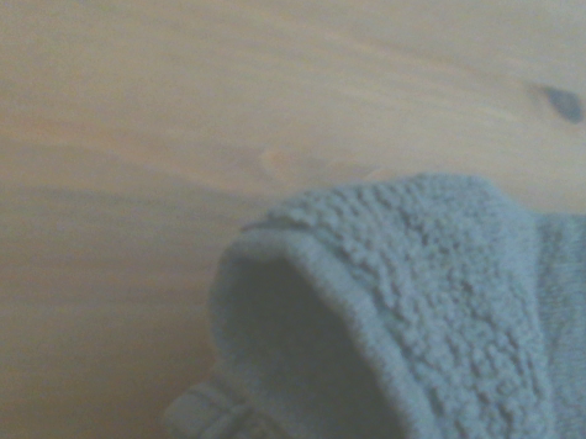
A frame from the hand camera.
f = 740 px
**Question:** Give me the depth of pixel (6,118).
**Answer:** Approx. 0.187 metres.

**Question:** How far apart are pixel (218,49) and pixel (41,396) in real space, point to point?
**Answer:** Approx. 0.113 metres.

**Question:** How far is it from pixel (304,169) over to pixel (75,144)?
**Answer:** Approx. 0.072 metres.

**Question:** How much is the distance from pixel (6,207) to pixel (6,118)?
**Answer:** Approx. 0.023 metres.

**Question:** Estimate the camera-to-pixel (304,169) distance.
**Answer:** Approx. 0.236 metres.

